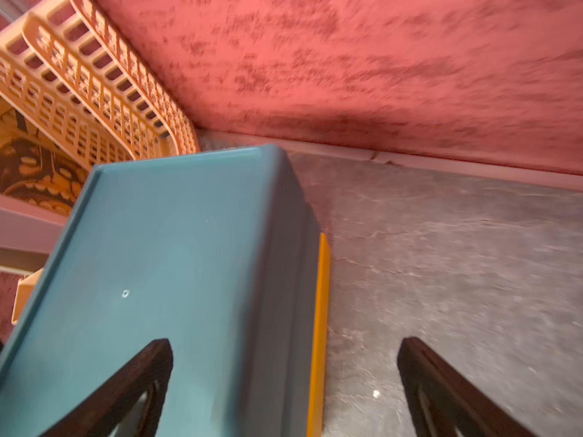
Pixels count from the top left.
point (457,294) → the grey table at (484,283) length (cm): 3.1
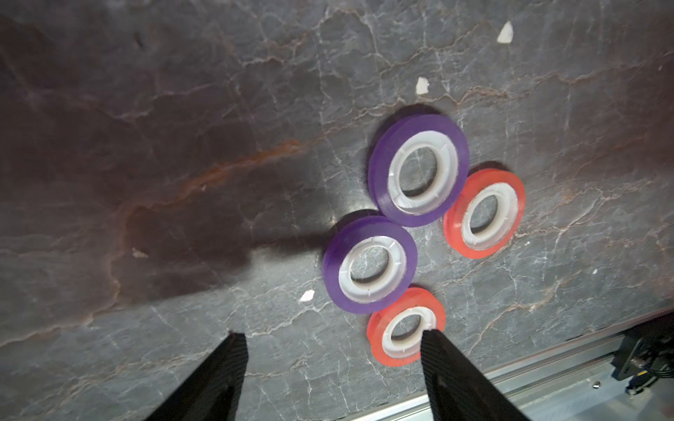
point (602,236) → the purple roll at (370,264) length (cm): 20.5
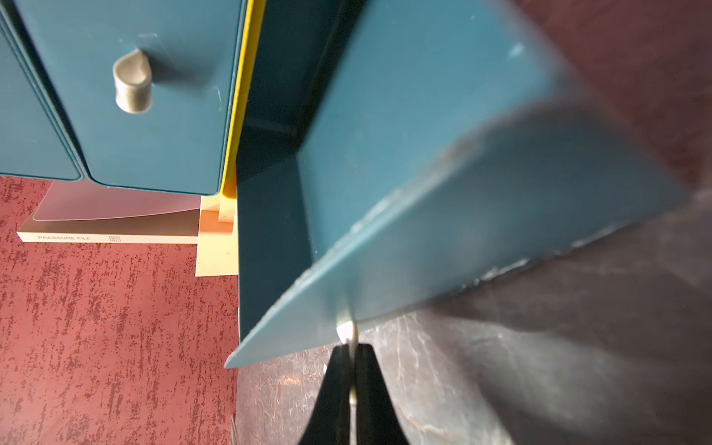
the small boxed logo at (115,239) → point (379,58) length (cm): 53.0
